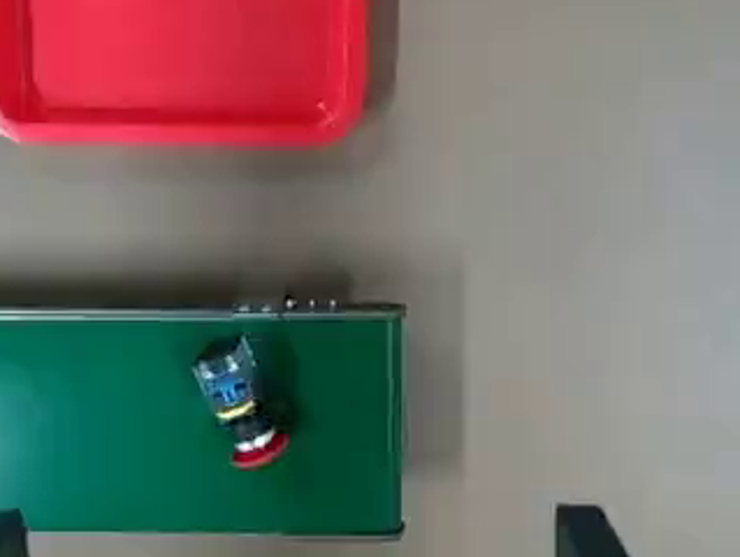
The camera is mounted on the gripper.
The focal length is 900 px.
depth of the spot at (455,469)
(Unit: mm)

690

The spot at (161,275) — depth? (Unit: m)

0.650

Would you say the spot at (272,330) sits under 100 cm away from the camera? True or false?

true

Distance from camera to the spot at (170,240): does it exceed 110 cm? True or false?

false

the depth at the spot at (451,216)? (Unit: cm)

64.4

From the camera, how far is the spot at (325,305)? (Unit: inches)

23.4

